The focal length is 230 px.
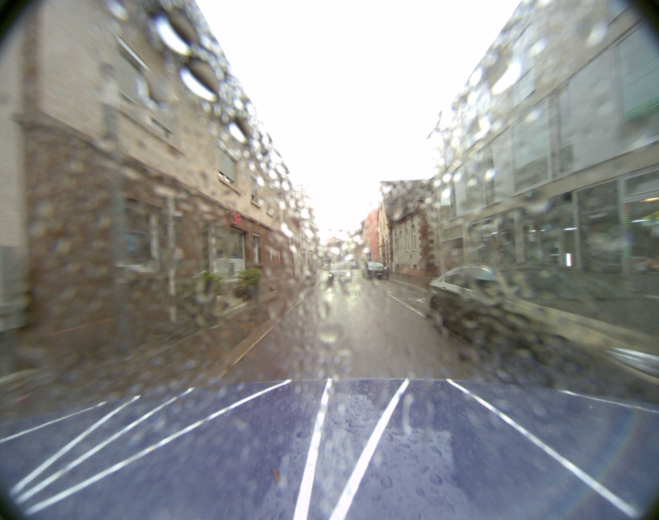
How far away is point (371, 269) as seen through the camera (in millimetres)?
19217

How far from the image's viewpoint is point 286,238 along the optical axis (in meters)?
16.7

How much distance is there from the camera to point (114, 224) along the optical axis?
352 centimetres

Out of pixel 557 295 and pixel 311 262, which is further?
pixel 311 262

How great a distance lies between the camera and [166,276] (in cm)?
454

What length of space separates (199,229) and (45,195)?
4.27 meters

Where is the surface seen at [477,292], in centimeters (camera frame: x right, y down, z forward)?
(251, 52, 397)

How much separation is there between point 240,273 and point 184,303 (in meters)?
3.89

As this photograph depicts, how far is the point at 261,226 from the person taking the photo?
11.5 metres

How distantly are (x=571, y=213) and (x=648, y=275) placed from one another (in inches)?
92.7

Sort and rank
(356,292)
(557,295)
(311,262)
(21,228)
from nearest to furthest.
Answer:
(21,228) → (557,295) → (356,292) → (311,262)

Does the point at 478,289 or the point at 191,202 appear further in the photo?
the point at 191,202

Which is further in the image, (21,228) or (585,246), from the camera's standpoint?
(585,246)

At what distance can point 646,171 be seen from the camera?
485 cm

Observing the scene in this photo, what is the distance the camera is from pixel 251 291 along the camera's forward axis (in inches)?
324

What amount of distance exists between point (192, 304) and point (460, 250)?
18.7 metres

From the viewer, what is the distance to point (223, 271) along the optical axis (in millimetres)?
8145

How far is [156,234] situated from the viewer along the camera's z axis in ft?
16.5

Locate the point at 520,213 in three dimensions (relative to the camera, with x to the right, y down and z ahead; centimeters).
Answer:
(690, -178, 844)

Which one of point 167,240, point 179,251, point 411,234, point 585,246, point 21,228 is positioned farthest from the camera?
point 411,234

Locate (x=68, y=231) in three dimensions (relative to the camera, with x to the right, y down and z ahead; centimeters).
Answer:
(-379, -45, 334)

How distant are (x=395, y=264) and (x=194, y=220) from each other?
78.5 feet

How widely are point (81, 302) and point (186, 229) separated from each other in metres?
2.75
